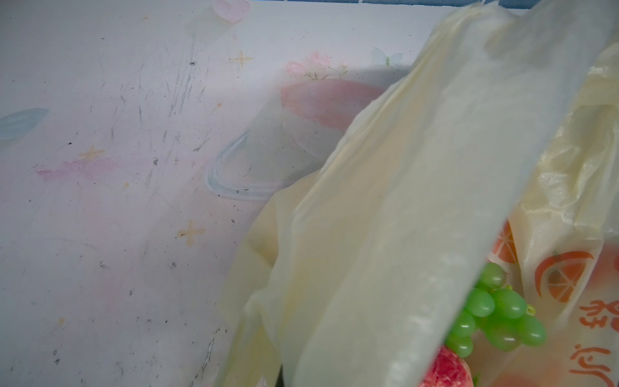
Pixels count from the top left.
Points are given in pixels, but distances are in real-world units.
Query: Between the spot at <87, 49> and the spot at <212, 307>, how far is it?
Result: The actual distance between the spot at <212, 307> and the spot at <87, 49> is close to 12.9 inches.
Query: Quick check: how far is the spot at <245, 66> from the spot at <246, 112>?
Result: Going straight from the spot at <245, 66> to the spot at <246, 112> covers 2.7 inches.
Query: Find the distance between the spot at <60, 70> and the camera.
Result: The photo places the spot at <60, 70> at a depth of 9.8 inches.
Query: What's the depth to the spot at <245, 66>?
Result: The spot at <245, 66> appears at a camera distance of 10.6 inches.
